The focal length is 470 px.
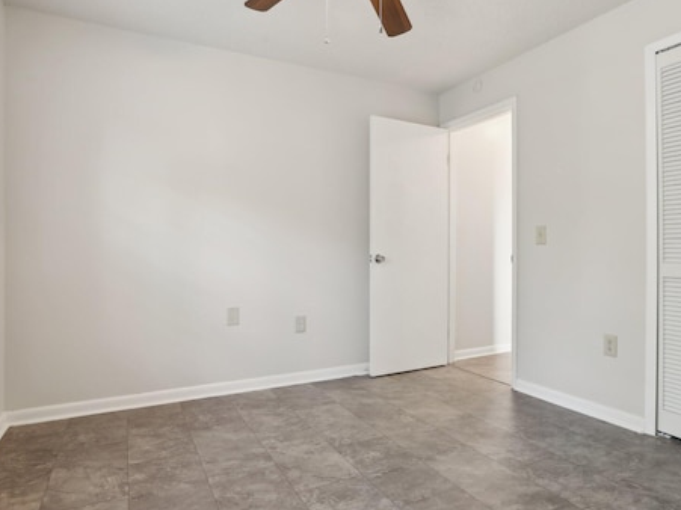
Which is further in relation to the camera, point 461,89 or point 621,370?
point 461,89

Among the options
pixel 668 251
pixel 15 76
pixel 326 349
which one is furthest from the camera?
pixel 326 349

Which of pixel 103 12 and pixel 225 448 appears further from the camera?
pixel 103 12

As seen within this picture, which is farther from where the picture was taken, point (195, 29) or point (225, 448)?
point (195, 29)

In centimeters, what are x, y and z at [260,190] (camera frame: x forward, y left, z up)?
(350, 58, 47)

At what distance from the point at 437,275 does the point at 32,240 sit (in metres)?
2.88

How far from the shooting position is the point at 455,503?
182cm

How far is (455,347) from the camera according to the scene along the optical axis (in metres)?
4.22

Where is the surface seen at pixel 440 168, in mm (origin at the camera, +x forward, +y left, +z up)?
(4015, -878, 757)

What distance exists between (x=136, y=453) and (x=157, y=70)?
2372mm

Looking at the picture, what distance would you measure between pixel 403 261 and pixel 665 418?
208cm

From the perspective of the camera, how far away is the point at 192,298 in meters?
3.30

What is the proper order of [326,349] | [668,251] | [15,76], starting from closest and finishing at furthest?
[668,251]
[15,76]
[326,349]

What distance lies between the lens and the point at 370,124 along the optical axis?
12.2 ft

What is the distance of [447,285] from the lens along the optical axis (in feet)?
13.3

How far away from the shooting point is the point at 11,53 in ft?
9.45

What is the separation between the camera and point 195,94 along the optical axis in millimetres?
3311

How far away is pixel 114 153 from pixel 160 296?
3.17ft

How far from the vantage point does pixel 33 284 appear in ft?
9.57

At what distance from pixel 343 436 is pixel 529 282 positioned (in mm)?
1662

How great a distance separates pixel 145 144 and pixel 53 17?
2.84ft

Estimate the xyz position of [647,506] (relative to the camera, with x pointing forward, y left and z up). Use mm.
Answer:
(1744, -1207, -990)

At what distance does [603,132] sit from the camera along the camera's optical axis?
2.69 m
